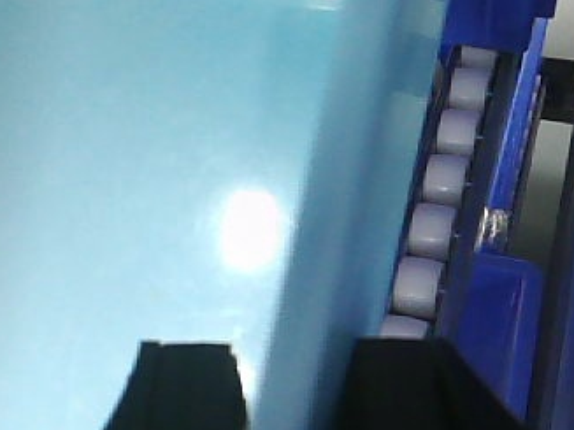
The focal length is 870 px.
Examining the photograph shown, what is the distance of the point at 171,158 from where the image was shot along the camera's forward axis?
24.3cm

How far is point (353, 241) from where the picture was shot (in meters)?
0.12

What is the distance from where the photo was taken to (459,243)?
47.6cm

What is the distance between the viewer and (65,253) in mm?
239

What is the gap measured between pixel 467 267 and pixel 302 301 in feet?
1.25

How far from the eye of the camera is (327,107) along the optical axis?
0.332ft

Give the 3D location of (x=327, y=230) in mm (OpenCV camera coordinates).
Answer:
(5, 2, 105)

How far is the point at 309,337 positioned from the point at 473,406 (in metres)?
0.02

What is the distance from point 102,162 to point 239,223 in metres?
0.04

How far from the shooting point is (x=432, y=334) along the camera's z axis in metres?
0.46

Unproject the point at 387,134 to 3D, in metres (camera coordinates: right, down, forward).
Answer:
(0.015, -0.012, 0.132)

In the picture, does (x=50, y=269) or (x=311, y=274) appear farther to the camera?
(x=50, y=269)

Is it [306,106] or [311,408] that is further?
[306,106]

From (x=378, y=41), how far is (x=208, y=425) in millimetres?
53

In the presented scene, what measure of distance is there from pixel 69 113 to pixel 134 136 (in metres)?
0.02

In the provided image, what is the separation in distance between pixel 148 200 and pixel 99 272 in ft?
0.08

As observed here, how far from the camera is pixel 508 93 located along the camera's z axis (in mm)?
533

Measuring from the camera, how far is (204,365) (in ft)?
0.33

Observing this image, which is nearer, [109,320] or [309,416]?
[309,416]

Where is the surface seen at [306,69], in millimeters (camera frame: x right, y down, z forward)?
(6, -42, 245)

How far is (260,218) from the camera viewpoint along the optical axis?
23.6 centimetres
